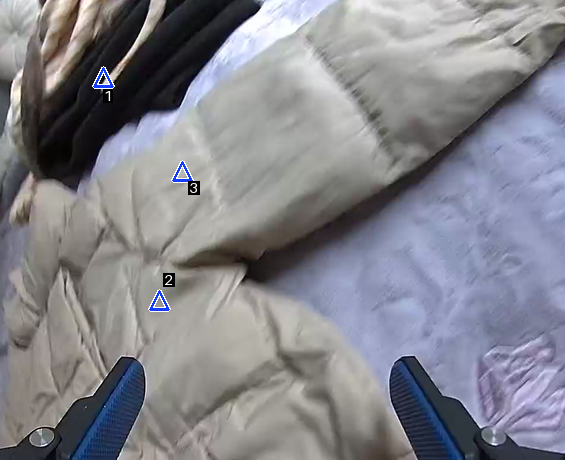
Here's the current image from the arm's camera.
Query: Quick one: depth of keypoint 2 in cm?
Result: ~19.8 cm
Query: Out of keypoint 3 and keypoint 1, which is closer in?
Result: Keypoint 3
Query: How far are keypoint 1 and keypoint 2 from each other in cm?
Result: ~32.8 cm
